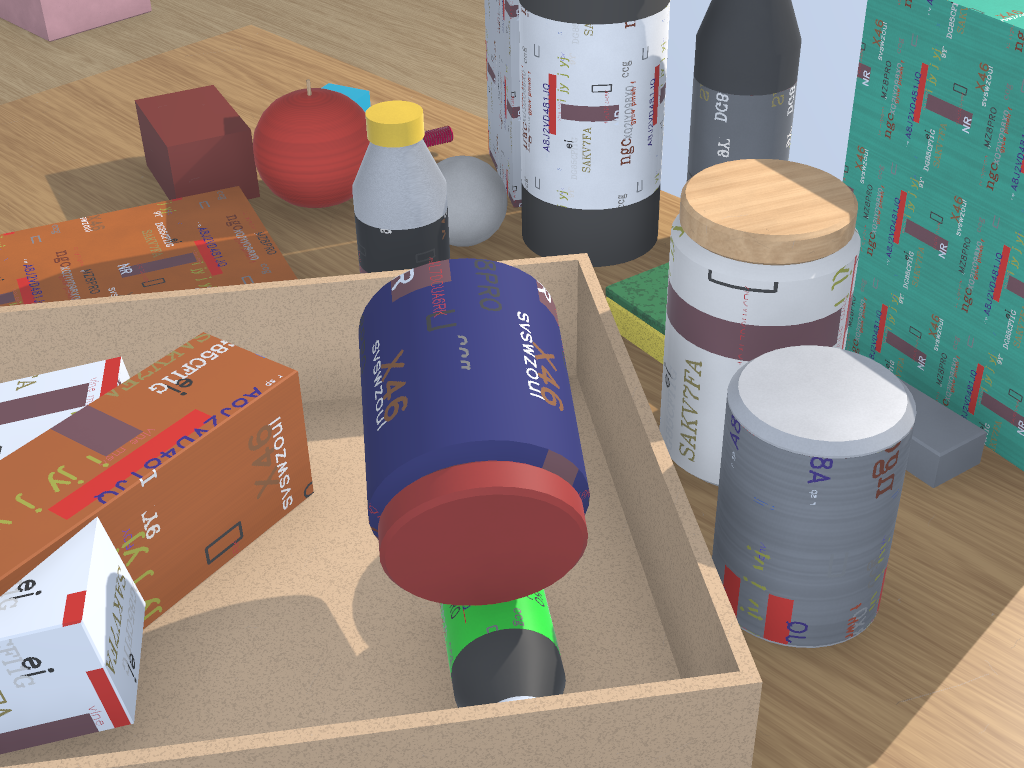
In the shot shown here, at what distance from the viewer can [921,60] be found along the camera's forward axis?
25.25 inches

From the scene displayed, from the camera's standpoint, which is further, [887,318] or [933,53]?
[887,318]

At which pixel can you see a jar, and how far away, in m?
[749, 288], 0.588 m

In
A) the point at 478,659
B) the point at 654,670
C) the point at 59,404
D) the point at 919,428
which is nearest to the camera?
the point at 478,659

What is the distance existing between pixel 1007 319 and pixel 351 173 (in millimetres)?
425

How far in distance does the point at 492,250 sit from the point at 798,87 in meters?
0.494

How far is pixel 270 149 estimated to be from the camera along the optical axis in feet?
2.842

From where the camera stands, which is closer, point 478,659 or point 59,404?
point 478,659

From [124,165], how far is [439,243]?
348 mm

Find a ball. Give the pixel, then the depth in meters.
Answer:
(473,199), 0.826 meters

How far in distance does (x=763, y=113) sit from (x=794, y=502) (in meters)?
0.320

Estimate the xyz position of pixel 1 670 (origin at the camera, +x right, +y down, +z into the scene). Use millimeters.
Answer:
(-188, 105, 497)

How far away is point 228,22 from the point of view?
3522 mm

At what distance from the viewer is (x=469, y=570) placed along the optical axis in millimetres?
509

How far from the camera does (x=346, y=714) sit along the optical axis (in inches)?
21.39

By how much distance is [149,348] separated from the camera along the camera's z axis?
2.255 feet

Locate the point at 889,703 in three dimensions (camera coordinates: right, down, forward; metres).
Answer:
(0.153, 0.129, 0.547)

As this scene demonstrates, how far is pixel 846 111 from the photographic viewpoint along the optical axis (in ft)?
3.940

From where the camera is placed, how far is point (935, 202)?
0.662 metres
